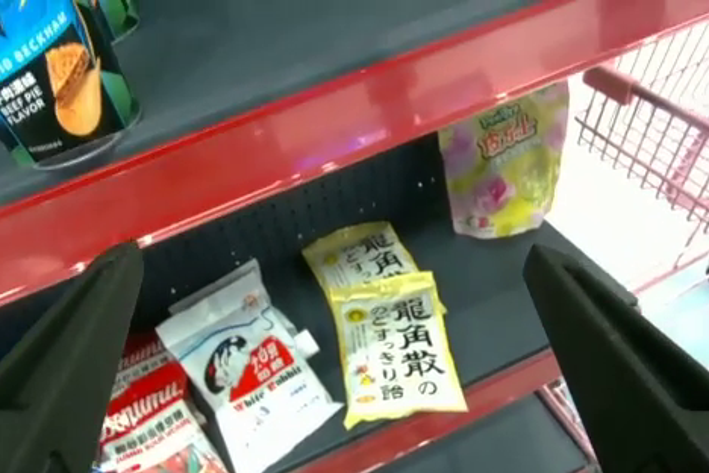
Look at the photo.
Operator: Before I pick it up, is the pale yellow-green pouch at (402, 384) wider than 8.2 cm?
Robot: Yes.
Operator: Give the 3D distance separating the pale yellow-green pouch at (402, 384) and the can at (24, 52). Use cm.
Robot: 46.7 cm.
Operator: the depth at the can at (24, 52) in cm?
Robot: 19.6 cm.
